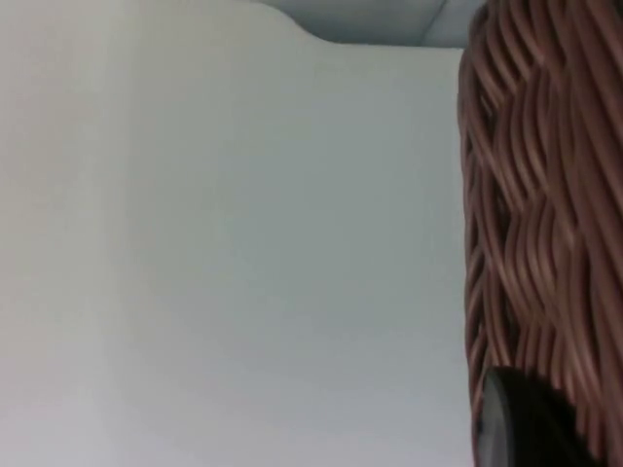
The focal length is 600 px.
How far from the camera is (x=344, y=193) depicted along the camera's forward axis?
412mm

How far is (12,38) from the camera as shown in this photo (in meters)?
0.392

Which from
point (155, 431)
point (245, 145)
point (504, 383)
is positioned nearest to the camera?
point (504, 383)

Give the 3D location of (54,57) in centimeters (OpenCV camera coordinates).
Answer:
(-17.1, -12.2, 39.5)

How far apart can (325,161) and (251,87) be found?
7.3cm

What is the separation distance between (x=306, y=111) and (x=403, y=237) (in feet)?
0.367

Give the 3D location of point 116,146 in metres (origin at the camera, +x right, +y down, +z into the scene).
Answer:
(-0.129, -0.064, 0.390)

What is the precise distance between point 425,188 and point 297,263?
10.8 cm

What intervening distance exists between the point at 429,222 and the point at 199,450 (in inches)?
8.40

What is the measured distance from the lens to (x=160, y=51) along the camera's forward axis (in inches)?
16.09

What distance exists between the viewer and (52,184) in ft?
1.241

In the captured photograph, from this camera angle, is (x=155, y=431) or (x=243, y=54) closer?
(x=155, y=431)

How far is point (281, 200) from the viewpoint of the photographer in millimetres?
403

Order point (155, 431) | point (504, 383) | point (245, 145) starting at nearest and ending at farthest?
point (504, 383)
point (155, 431)
point (245, 145)

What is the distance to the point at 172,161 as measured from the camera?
39.5cm

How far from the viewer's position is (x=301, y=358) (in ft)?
1.261

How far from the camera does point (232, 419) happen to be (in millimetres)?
369

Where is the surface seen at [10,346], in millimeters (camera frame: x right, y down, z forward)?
(-180, 60, 355)

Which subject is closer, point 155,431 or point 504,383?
point 504,383

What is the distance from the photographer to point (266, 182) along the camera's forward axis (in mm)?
403

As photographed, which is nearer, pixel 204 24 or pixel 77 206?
pixel 77 206

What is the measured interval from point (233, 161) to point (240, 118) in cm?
3.2

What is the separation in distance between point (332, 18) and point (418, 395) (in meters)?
0.276
